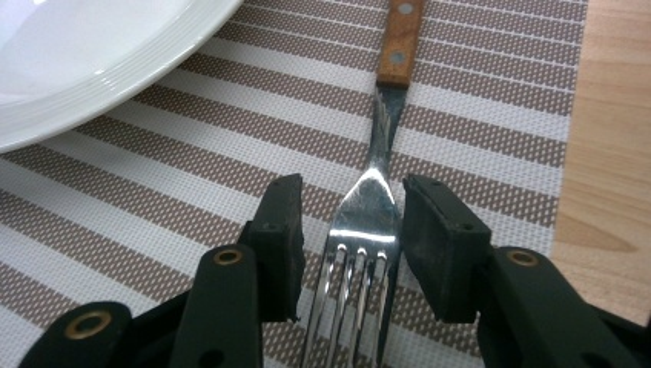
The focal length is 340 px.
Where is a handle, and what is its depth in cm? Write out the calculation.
Pixel: (401, 48)
Edges: (384, 39), (416, 45)
Apparent span = √((416 - 384)² + (45 - 39)²) = 33 px
Physical span ≈ 1.3 cm
Distance = focal length · physical span / apparent span = 340 · 1.3 / 33 = 13.4 cm
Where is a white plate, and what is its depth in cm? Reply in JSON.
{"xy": [86, 49], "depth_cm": 15.8}
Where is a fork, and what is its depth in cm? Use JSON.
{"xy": [364, 227], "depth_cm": 9.5}
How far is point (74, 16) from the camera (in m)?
0.17
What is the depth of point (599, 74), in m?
0.13
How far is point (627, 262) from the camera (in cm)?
9.9
